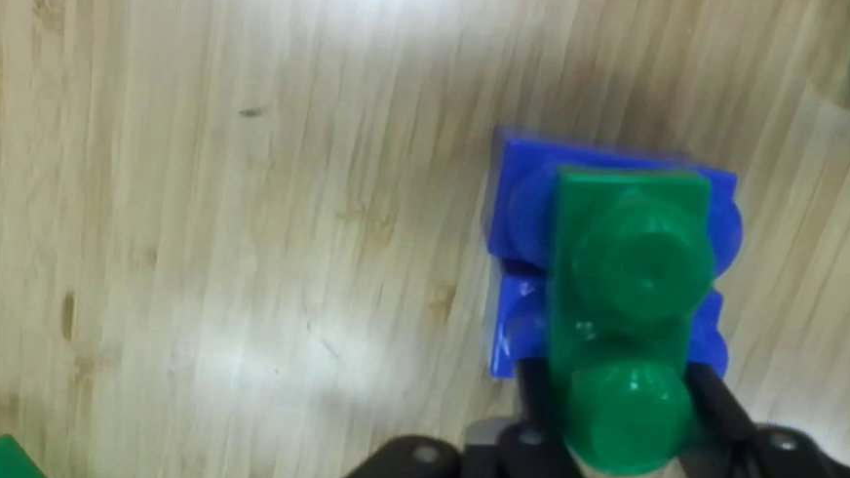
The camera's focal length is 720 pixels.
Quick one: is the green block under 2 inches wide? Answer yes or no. yes
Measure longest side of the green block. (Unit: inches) 2.5 inches
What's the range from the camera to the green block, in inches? 5.7 inches
